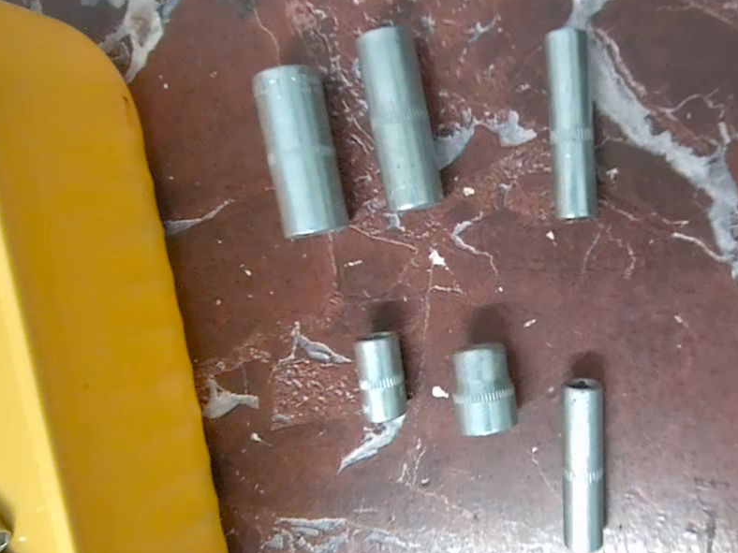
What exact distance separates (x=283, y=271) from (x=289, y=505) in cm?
7.9

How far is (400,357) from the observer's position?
202 mm

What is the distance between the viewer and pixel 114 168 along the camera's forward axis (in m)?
0.231

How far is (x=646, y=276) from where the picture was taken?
0.166 meters

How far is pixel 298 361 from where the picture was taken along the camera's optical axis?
230mm

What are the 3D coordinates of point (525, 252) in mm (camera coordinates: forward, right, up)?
(183, 47, 7)

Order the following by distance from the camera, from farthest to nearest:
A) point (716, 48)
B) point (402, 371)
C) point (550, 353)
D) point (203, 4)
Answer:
point (203, 4) > point (402, 371) > point (550, 353) > point (716, 48)

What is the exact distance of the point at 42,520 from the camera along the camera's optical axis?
0.299 meters

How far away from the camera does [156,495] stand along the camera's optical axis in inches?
8.80

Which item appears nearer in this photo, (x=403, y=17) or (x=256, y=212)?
(x=403, y=17)

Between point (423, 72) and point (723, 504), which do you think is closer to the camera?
point (723, 504)

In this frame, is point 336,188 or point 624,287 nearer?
point 624,287

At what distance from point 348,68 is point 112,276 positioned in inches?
3.75

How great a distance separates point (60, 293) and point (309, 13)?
0.106 metres

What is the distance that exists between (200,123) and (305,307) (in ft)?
0.227

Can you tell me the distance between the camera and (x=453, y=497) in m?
0.205

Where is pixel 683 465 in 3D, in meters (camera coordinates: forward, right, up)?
(0.167, 0.090, -0.051)

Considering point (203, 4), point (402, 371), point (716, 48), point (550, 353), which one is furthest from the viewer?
point (203, 4)

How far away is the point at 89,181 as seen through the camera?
0.219m

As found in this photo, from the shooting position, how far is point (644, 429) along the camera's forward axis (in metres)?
0.171

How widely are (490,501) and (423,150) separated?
0.105 m

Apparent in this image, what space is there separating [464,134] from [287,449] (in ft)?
0.400

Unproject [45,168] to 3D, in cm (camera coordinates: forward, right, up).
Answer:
(20.5, -8.7, 2.8)
